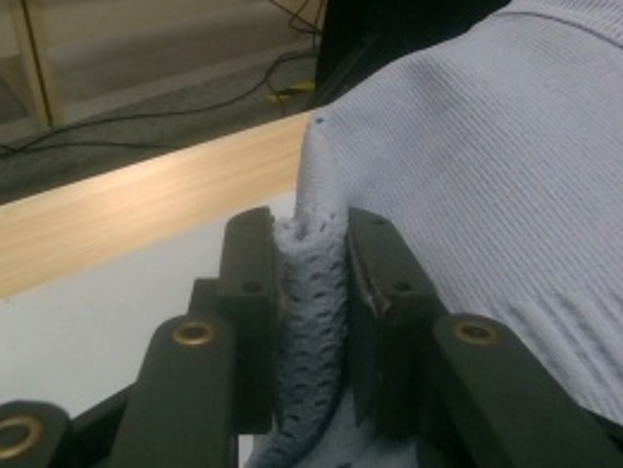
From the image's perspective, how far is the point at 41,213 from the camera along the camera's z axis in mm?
348

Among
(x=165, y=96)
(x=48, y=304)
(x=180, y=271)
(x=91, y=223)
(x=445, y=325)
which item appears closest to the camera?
(x=445, y=325)

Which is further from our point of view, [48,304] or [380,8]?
[380,8]

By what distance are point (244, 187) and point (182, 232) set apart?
0.284 ft

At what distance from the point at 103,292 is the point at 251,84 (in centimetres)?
153.4

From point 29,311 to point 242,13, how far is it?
6.579ft

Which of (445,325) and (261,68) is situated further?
(261,68)

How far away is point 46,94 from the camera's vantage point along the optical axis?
130.5 cm

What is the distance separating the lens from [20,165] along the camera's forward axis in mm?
1260

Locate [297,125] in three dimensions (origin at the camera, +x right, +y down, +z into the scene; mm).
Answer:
(-14, -99, 468)

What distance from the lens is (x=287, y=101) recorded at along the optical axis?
169.4cm

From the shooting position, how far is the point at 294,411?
94 millimetres

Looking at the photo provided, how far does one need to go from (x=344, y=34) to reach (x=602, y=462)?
146.1 cm

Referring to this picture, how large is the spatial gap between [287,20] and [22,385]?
2.042 meters

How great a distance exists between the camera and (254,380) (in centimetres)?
7.9

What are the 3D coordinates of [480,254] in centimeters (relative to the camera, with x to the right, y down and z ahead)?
(3.3, 0.4, 10.8)

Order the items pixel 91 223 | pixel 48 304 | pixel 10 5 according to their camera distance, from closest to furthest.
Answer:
pixel 48 304 → pixel 91 223 → pixel 10 5

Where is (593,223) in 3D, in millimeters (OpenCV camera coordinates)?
(54, -2, 106)

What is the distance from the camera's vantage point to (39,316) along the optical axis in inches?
10.63

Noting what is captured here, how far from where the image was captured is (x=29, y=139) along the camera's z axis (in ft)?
4.372

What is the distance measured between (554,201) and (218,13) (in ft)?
7.001

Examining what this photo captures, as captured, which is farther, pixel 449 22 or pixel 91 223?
pixel 449 22

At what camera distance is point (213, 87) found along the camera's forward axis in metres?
1.668
